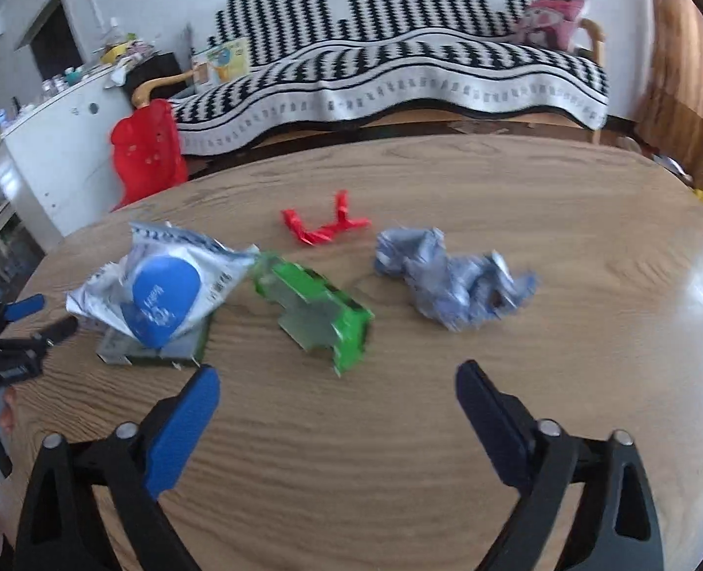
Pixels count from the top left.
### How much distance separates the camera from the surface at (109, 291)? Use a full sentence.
In camera coordinates, the surface at (109, 291) has a depth of 129 millimeters.

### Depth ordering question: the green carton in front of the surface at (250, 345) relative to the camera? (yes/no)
yes

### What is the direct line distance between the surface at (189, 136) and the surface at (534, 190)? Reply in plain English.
Straight-line distance, the surface at (189, 136) to the surface at (534, 190): 1001 millimeters.

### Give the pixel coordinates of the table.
(558, 198)

